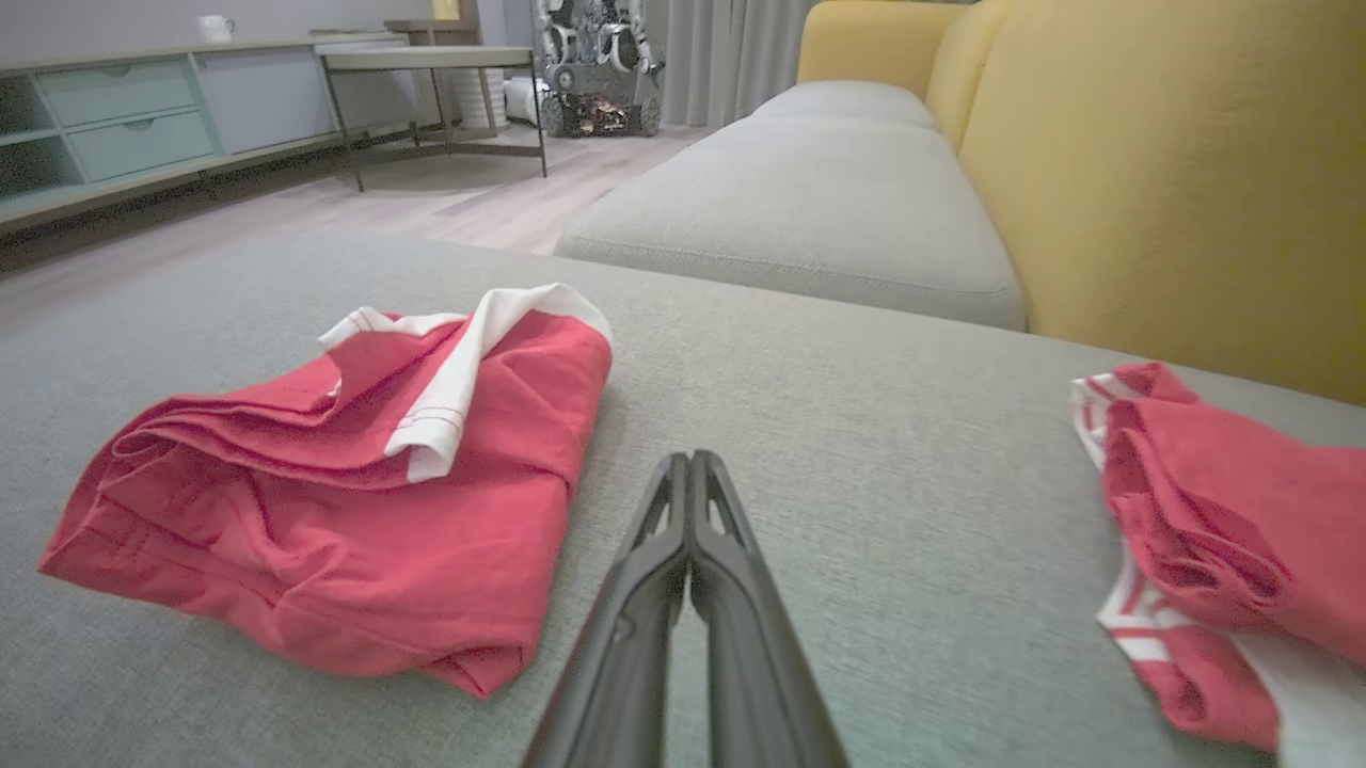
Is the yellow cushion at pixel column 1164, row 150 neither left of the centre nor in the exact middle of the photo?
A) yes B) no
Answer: A
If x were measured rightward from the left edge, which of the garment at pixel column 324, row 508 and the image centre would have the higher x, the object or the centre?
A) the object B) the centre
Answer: B
